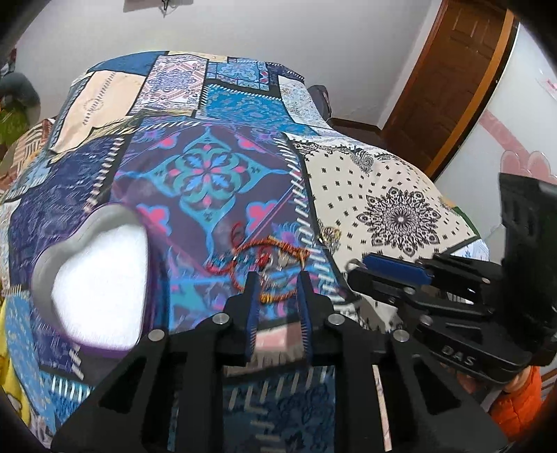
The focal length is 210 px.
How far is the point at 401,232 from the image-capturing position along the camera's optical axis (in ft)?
0.705

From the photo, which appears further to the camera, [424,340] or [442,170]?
[442,170]

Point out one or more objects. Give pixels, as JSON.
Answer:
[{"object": "heart-shaped purple tin", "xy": [93, 278]}, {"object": "wooden door", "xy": [449, 80]}]

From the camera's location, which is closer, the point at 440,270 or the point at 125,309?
the point at 125,309

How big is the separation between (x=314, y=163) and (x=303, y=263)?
0.125 meters

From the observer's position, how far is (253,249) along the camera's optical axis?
173mm

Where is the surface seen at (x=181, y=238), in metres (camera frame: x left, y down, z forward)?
(0.076, 0.011, 0.154)

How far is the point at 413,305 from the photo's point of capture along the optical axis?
0.101 metres

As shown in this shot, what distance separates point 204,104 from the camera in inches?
17.02

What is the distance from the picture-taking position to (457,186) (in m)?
0.831

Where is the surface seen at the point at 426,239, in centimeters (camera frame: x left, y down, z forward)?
(-16.3, 1.7, 19.7)

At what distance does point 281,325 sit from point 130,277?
0.337 feet

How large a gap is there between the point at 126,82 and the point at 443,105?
6.673 ft

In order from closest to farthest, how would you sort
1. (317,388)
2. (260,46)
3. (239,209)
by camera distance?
(317,388) < (239,209) < (260,46)

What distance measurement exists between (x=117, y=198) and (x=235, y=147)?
13.2 cm

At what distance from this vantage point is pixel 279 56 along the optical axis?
1.117m

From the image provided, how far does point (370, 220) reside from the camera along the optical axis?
0.234m

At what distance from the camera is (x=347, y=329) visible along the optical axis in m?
0.070
